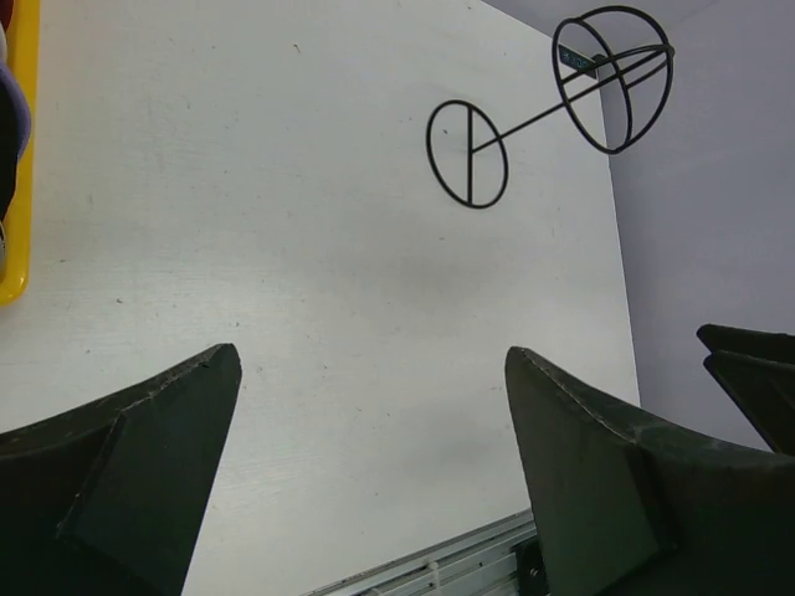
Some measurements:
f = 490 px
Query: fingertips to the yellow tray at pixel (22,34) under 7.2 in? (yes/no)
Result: no
